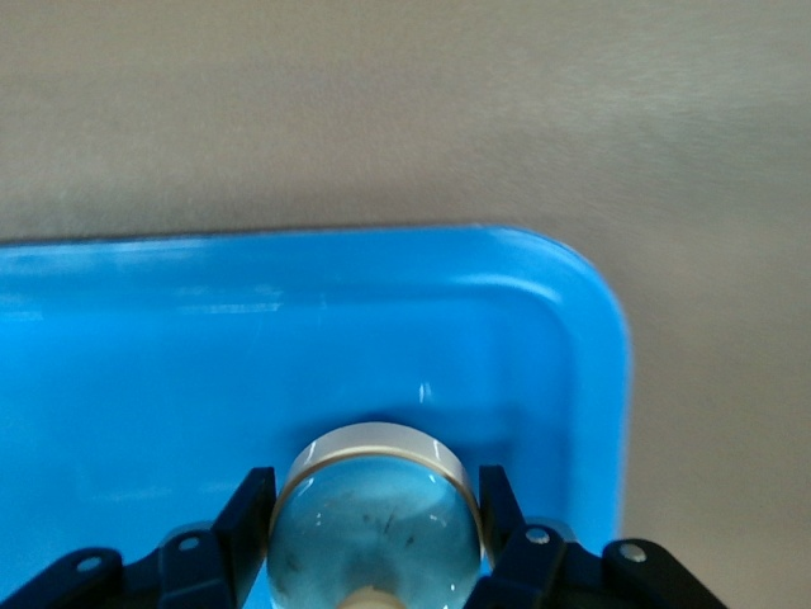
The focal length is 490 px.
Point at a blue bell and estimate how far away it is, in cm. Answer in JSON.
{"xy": [376, 520], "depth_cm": 11.8}
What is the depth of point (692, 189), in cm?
14.4
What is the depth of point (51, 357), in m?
0.159
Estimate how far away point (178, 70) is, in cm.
13.9
